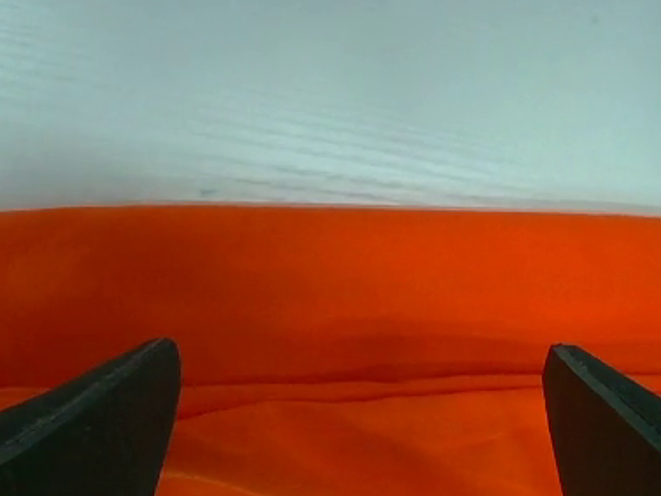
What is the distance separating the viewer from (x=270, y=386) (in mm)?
211

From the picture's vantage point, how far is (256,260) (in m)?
0.20

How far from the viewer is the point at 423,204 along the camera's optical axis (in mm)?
228

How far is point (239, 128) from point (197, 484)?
104 millimetres

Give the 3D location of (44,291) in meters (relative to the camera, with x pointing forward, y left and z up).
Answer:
(0.181, 0.073, -0.011)

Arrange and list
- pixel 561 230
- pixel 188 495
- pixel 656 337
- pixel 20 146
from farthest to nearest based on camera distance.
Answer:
1. pixel 656 337
2. pixel 561 230
3. pixel 188 495
4. pixel 20 146

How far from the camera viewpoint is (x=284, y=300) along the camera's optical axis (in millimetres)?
205

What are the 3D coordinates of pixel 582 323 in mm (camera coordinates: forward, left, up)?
(257, -97, -29)

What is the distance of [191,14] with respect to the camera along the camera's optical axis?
0.619 ft

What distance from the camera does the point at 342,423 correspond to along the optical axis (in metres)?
0.21

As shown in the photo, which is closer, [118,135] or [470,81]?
[118,135]

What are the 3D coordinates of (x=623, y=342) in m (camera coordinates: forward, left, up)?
(0.269, -0.119, -0.039)

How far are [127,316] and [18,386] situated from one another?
0.03 meters

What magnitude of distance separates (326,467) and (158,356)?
0.09 metres

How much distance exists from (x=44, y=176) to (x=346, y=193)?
0.280ft

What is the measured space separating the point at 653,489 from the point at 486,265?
0.15 meters

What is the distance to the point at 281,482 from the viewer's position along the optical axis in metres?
0.20

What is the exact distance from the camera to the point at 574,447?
0.12 metres

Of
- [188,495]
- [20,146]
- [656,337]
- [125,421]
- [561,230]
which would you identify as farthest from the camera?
[656,337]

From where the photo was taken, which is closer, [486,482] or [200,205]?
[200,205]

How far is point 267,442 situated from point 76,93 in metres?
0.11

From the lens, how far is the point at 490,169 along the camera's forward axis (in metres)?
0.24
